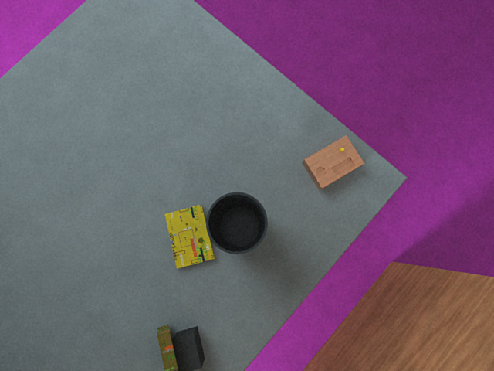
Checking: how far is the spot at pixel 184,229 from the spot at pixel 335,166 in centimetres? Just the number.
32.4
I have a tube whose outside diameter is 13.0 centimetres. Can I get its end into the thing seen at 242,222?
No
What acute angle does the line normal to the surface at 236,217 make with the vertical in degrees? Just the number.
0
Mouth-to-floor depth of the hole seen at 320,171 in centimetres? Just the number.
0.5
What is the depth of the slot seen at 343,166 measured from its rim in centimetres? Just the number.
0.6
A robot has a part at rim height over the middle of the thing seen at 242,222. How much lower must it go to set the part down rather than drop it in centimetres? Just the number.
14.9
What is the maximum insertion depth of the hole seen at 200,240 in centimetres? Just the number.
0.7
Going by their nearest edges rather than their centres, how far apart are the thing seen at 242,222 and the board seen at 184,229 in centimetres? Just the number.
1.9
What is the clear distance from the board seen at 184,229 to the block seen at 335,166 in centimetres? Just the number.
22.1
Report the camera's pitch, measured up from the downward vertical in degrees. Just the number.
10
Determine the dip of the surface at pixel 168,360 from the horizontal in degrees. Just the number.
16
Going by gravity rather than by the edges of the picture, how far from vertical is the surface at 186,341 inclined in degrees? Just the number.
90
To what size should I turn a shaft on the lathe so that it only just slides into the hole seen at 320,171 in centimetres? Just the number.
1.9
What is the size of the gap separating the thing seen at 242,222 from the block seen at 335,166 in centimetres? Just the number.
13.2
